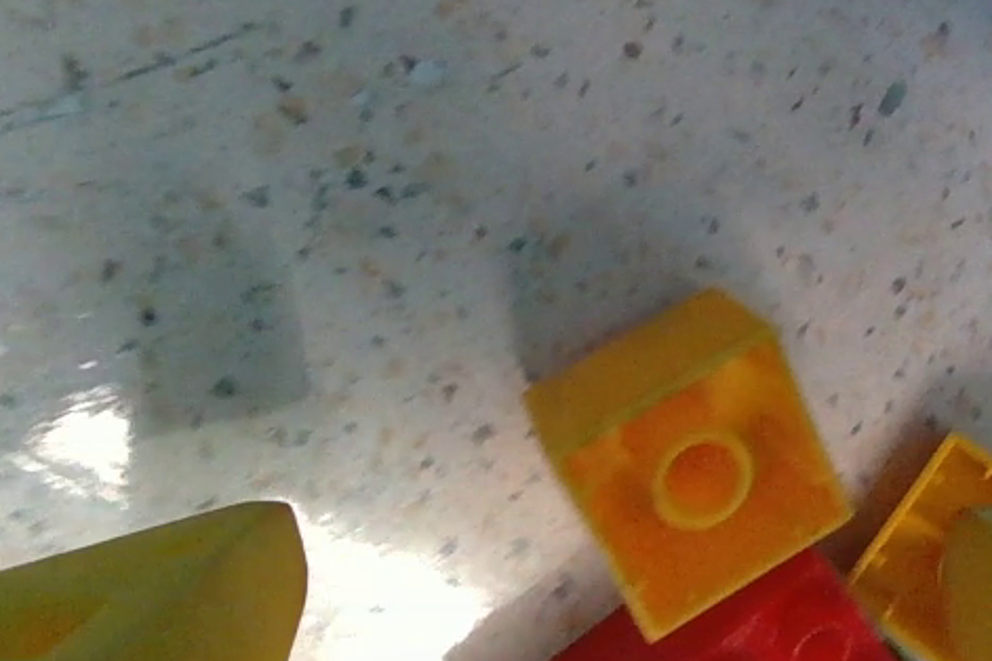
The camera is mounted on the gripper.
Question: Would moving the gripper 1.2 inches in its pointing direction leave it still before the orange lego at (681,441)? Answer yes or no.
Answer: no

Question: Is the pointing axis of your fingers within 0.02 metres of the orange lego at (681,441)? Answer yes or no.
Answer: yes

